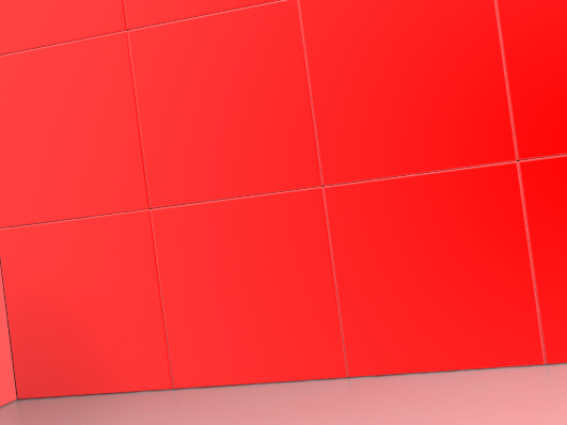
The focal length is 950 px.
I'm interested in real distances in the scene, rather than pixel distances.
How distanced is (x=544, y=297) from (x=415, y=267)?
319 millimetres

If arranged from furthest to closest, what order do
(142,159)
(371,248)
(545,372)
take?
(142,159)
(371,248)
(545,372)

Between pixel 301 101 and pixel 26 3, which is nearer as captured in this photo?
pixel 301 101

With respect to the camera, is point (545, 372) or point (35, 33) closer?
point (545, 372)

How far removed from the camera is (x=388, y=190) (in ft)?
7.90

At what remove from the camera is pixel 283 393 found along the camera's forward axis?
240 centimetres

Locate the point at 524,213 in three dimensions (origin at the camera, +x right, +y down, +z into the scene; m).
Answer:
(0.59, 0.00, 2.31)

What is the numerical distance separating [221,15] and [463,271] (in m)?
0.93

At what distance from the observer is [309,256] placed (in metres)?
2.48

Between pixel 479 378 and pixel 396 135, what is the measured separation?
63 centimetres

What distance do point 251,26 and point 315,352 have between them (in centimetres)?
88

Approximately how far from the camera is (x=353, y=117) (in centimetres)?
242

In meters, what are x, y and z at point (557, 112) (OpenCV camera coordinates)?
(0.66, -0.24, 2.26)

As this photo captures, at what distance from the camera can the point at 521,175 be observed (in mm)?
2301

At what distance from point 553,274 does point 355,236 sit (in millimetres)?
500

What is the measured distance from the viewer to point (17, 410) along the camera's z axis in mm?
2635

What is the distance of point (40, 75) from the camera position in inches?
106

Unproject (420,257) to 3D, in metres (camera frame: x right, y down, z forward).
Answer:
(0.34, 0.11, 2.39)

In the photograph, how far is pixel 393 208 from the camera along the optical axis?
2.41 metres

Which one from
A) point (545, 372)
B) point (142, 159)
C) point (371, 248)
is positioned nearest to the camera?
point (545, 372)

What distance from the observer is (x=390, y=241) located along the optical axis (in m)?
2.42

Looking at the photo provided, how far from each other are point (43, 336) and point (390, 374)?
1.01 m

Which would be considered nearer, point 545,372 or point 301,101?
point 545,372
